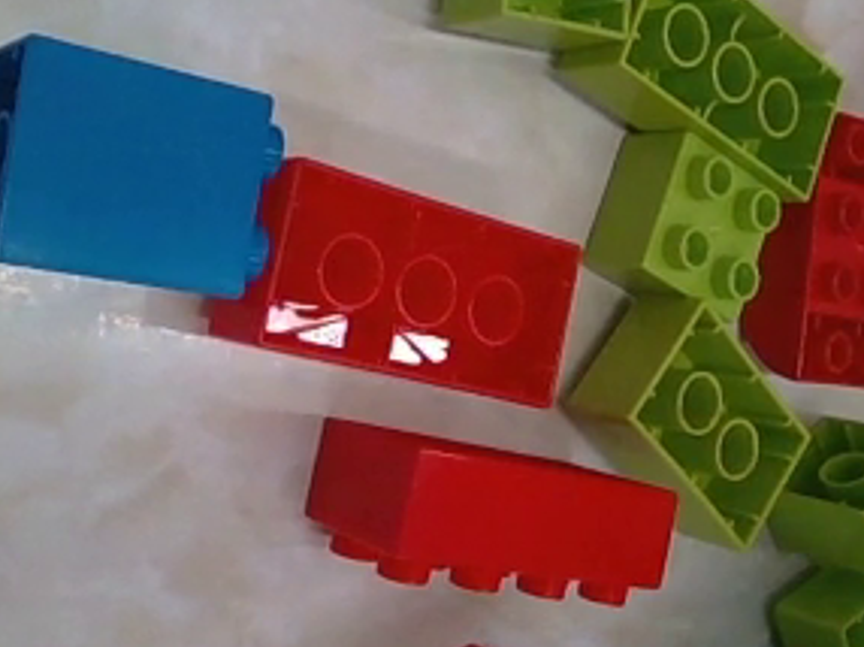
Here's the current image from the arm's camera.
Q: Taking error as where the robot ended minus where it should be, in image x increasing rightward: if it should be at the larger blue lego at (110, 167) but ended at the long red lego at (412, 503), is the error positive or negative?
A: Positive.
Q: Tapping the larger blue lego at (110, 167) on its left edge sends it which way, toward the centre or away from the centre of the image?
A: Toward the centre.
